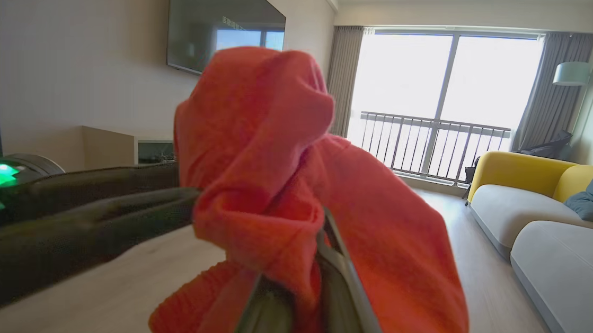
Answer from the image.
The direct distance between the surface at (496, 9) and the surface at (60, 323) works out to fourteen feet.
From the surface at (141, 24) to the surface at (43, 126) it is two feet.
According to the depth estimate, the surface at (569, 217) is four feet from the camera.
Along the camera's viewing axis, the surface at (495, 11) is nine feet out.
